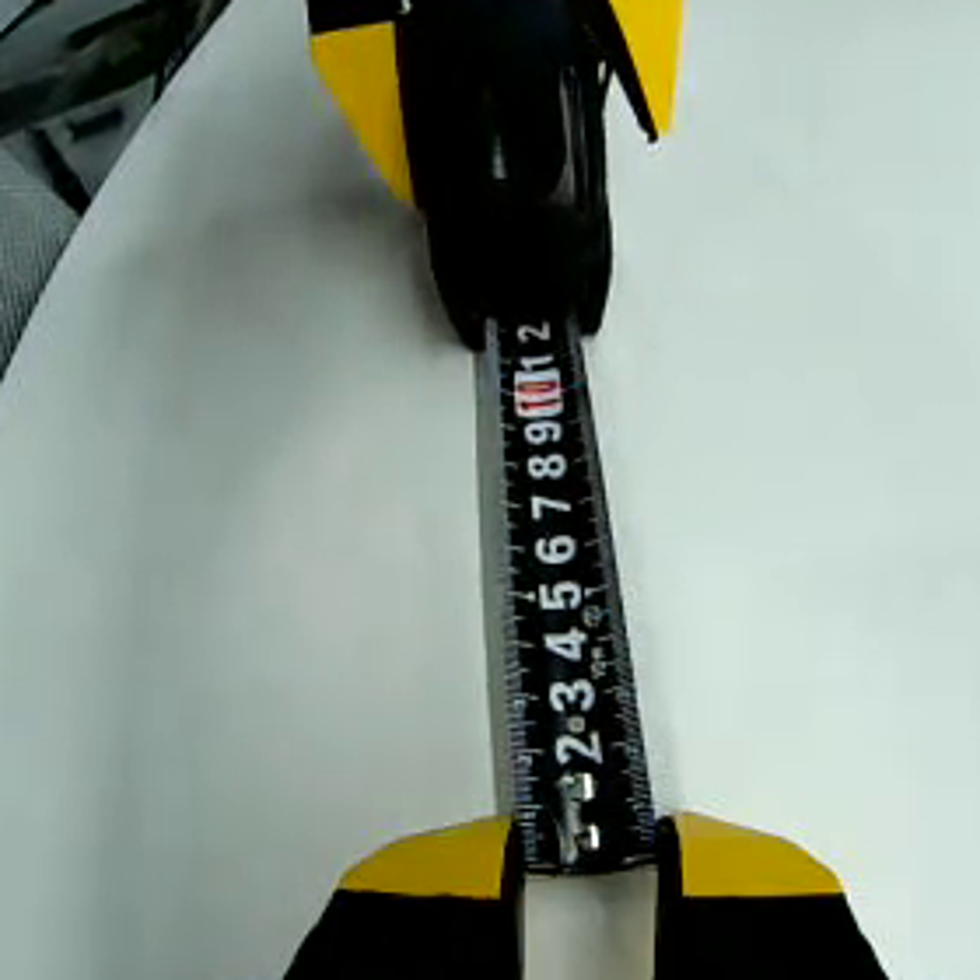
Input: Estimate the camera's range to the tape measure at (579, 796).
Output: Approximately 11.7 centimetres
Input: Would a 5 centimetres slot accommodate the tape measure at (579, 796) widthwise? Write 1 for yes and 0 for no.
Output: 1
